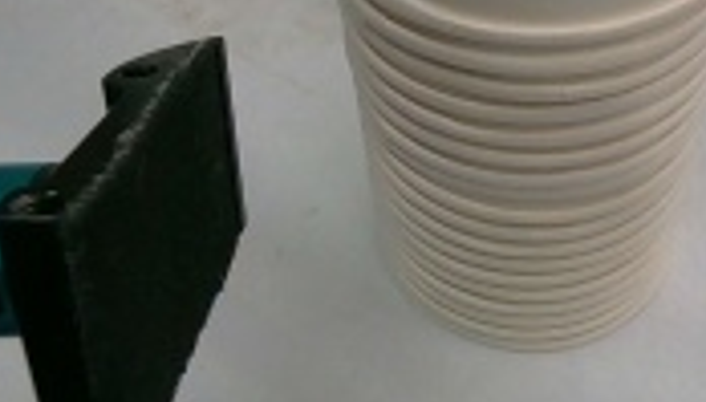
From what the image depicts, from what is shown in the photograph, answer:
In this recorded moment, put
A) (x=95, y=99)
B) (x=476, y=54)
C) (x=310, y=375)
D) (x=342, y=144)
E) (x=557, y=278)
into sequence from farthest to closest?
1. (x=95, y=99)
2. (x=342, y=144)
3. (x=310, y=375)
4. (x=557, y=278)
5. (x=476, y=54)

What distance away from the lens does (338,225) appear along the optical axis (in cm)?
22.4

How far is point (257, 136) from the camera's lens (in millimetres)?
246

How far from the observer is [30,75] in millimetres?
272

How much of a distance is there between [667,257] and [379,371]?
69 mm

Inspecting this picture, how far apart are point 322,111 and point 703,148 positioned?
0.344ft

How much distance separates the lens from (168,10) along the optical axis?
283mm

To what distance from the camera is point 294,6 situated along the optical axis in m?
0.279

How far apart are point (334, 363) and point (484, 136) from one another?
0.262ft

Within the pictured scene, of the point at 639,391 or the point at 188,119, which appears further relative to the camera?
the point at 639,391

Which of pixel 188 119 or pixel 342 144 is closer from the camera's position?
pixel 188 119

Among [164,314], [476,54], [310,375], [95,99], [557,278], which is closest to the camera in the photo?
[164,314]

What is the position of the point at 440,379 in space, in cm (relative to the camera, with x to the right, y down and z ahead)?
(2.0, 3.9, 19.5)

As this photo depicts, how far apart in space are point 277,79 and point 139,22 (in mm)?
54

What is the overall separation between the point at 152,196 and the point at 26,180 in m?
0.012

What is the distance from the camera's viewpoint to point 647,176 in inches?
5.97

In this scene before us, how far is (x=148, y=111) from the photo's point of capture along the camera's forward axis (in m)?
0.093

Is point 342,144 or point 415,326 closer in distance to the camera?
point 415,326

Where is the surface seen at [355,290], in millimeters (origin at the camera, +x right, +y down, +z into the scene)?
(1, 21, 212)

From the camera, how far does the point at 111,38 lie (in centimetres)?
27.7

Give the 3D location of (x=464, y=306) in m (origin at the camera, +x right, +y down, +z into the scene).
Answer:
(0.024, 0.022, 0.187)

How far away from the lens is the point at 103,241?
8.3 cm
